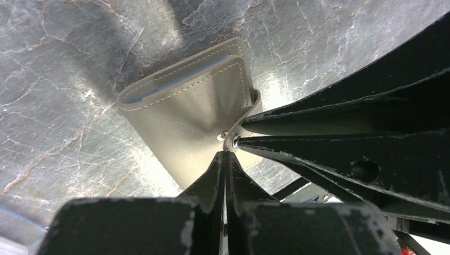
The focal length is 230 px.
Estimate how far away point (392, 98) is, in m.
0.077
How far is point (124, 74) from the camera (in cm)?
12.3
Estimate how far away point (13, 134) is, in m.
0.115
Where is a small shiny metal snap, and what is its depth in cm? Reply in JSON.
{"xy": [222, 135], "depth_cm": 14.4}
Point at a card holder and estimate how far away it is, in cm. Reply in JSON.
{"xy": [184, 106], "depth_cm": 12.5}
